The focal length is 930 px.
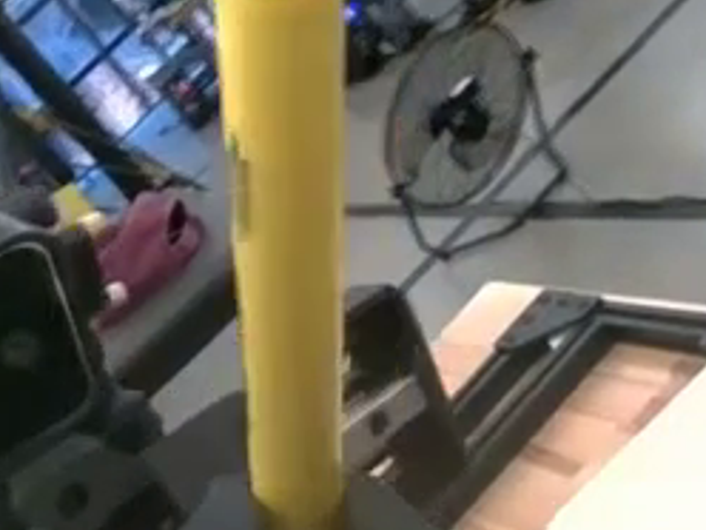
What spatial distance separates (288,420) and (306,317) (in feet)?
0.038

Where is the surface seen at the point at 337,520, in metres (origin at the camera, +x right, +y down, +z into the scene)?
(-0.002, 0.026, 0.095)

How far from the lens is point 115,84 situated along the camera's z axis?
15.428 feet

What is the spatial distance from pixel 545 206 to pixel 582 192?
12.1 cm

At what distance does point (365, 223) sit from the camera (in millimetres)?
3638

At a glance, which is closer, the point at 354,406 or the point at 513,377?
the point at 354,406

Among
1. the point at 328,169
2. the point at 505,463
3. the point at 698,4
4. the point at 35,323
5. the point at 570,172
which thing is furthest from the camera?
the point at 698,4

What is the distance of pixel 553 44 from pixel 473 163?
110.4 centimetres

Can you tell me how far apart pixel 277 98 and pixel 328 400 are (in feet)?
0.102

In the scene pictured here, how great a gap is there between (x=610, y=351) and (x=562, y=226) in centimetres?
209.4

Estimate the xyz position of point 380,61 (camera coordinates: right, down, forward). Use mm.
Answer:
(111, -1014, 4868)

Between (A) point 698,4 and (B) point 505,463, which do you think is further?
(A) point 698,4

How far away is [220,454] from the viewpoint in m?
0.173

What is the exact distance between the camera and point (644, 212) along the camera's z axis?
8.145ft

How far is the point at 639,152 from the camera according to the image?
9.018 ft

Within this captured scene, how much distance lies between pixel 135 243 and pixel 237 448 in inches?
30.45

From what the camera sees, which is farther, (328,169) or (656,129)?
(656,129)

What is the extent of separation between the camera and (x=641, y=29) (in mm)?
3369

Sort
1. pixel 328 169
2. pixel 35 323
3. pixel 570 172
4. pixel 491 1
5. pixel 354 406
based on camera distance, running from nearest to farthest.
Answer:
1. pixel 328 169
2. pixel 35 323
3. pixel 354 406
4. pixel 570 172
5. pixel 491 1

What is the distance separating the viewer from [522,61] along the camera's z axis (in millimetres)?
2893

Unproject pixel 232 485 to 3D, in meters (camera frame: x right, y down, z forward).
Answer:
(-0.013, 0.024, 0.099)

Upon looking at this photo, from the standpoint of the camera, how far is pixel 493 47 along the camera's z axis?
2.889 metres

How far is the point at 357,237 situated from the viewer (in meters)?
3.589
